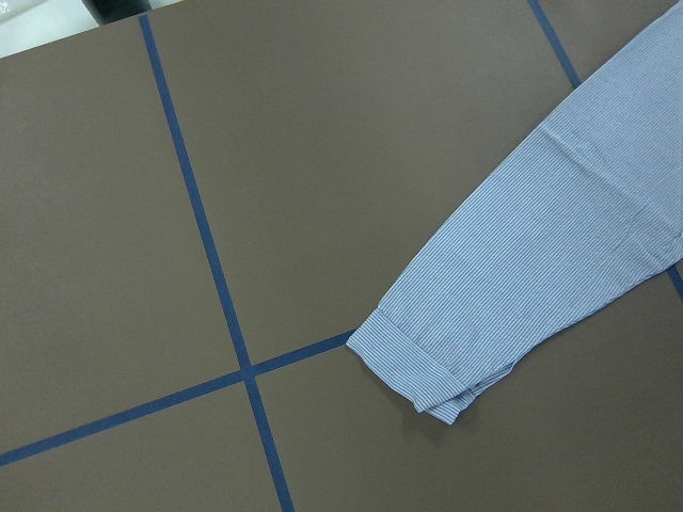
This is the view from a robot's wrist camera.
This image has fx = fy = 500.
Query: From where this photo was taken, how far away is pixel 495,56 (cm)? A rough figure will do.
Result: 52 cm
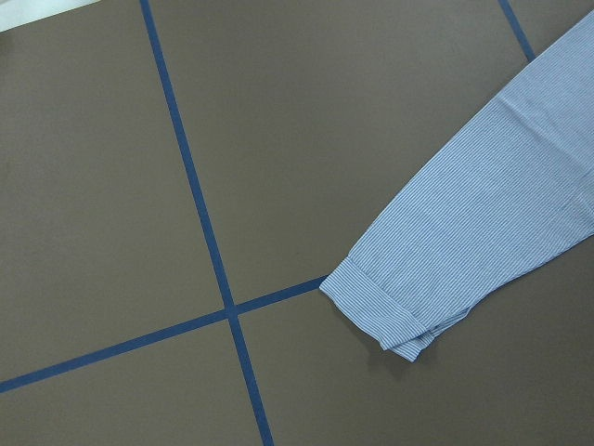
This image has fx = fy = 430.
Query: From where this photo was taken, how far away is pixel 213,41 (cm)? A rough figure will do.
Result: 50 cm
